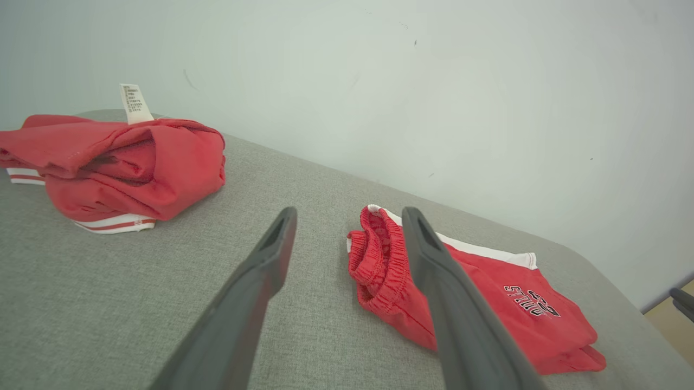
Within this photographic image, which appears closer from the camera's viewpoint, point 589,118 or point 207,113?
point 207,113

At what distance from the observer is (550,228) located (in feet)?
2.559

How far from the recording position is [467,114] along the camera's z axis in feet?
1.938

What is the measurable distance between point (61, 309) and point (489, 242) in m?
0.489

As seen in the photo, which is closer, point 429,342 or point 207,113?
point 429,342

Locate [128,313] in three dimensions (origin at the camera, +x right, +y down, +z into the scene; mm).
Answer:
(-141, 83, 167)

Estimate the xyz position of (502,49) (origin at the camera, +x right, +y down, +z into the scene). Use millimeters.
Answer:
(321, -283, 529)

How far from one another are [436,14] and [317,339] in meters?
0.566

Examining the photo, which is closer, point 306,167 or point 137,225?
point 137,225

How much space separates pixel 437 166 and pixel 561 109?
1.021 ft

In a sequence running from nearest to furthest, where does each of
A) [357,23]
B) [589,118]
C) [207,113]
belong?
1. [357,23]
2. [207,113]
3. [589,118]

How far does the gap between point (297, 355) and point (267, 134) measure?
1.576 feet

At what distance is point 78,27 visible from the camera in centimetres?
45.2

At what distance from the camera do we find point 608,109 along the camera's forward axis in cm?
60.4

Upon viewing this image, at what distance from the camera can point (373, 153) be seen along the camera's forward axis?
62.0 centimetres

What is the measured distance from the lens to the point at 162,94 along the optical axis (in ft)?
1.725

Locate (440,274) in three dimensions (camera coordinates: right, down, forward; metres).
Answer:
(0.026, 0.024, 0.072)

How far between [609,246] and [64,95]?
5.084 feet

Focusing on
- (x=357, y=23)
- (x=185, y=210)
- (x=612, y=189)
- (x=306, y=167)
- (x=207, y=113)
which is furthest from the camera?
(x=612, y=189)

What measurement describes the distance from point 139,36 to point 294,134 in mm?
333

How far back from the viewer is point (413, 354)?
21.4cm

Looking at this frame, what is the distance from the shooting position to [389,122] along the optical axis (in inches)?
23.09

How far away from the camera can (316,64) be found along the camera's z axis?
51.8 cm
